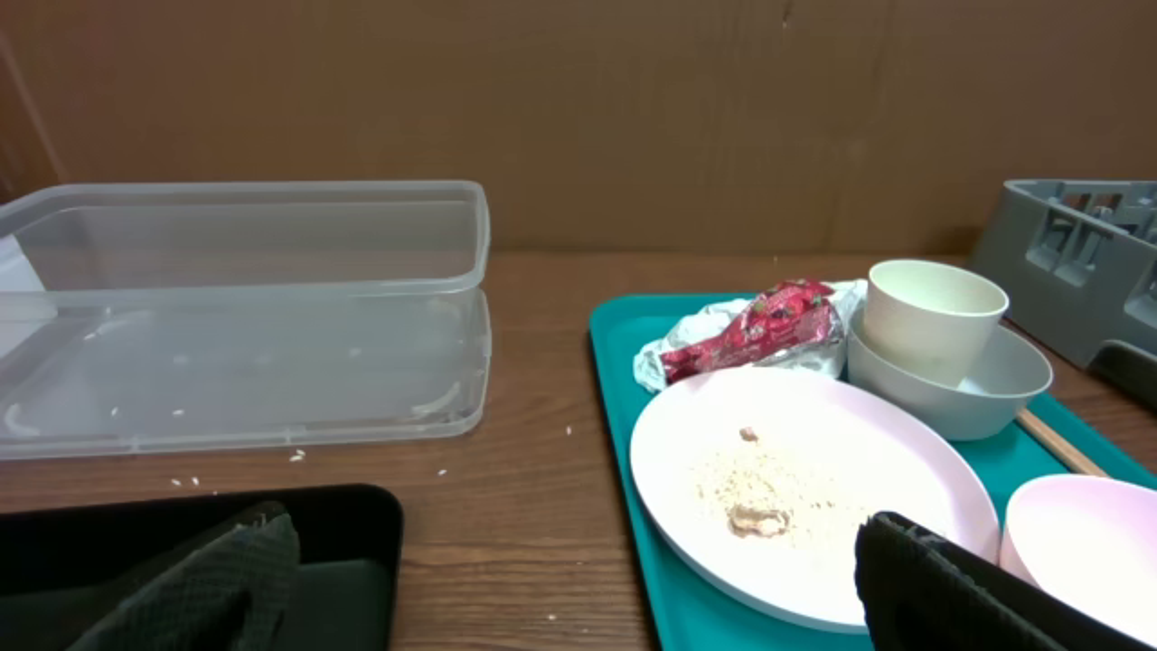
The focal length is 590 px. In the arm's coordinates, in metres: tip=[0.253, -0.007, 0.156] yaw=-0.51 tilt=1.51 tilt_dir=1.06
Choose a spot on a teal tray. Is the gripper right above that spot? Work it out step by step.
Teal tray: pixel (705, 621)
Going straight down, the gripper lands: below the picture
Error right in the picture ≈ 0.066 m
Error up in the picture ≈ 0.097 m
Picture right, in the arm's axes = (cos(yaw), sin(yaw)) = (cos(-0.51), sin(-0.51)) = (0.873, -0.488)
Picture up, in the arm's axes = (-sin(yaw), cos(yaw)) = (0.488, 0.873)
Move = error right · picture right + error up · picture up = 0.066 · (0.873, -0.488) + 0.097 · (0.488, 0.873) = (0.105, 0.052) m
Target = tip + move = (0.253, -0.007) + (0.105, 0.052) = (0.358, 0.045) m
Length of the move = √(0.105² + 0.052²) = 0.117 m
Lined up (within 0.02 m)? 0.117 ≥ 0.02, so no
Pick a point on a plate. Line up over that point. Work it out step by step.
Plate: pixel (857, 440)
Going straight down, the gripper lands: below the picture
Error right in the picture ≈ 0.178 m
Error up in the picture ≈ 0.211 m
Picture right, in the arm's axes = (cos(yaw), sin(yaw)) = (cos(-0.51), sin(-0.51)) = (0.873, -0.488)
Picture up, in the arm's axes = (-sin(yaw), cos(yaw)) = (0.488, 0.873)
Move = error right · picture right + error up · picture up = 0.178 · (0.873, -0.488) + 0.211 · (0.488, 0.873) = (0.258, 0.097) m
Target = tip + move = (0.253, -0.007) + (0.258, 0.097) = (0.511, 0.090) m
Length of the move = √(0.258² + 0.097²) = 0.276 m
Lined up before the move (within 0.02 m)? 0.276 ≥ 0.02, so no
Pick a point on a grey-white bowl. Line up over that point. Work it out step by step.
Grey-white bowl: pixel (969, 409)
Going straight down, the gripper lands: below the picture
Error right in the picture ≈ 0.241 m
Error up in the picture ≈ 0.215 m
Picture right, in the arm's axes = (cos(yaw), sin(yaw)) = (cos(-0.51), sin(-0.51)) = (0.873, -0.488)
Picture up, in the arm's axes = (-sin(yaw), cos(yaw)) = (0.488, 0.873)
Move = error right · picture right + error up · picture up = 0.241 · (0.873, -0.488) + 0.215 · (0.488, 0.873) = (0.315, 0.070) m
Target = tip + move = (0.253, -0.007) + (0.315, 0.070) = (0.568, 0.063) m
Length of the move = √(0.315² + 0.070²) = 0.323 m
Lined up before the move (within 0.02 m)? 0.323 ≥ 0.02, so no
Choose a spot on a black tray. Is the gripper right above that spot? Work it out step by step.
Black tray: pixel (69, 548)
Going straight down, the gripper lands: below the picture
Error right in the picture ≈ -0.215 m
Error up in the picture ≈ 0.104 m
Picture right, in the arm's axes = (cos(yaw), sin(yaw)) = (cos(-0.51), sin(-0.51)) = (0.873, -0.488)
Picture up, in the arm's axes = (-sin(yaw), cos(yaw)) = (0.488, 0.873)
Move = error right · picture right + error up · picture up = -0.215 · (0.873, -0.488) + 0.104 · (0.488, 0.873) = (-0.137, 0.196) m
Target = tip + move = (0.253, -0.007) + (-0.137, 0.196) = (0.116, 0.189) m
Length of the move = √((-0.137)² + 0.196²) = 0.239 m
Lined up (within 0.02 m)? 0.239 ≥ 0.02, so no
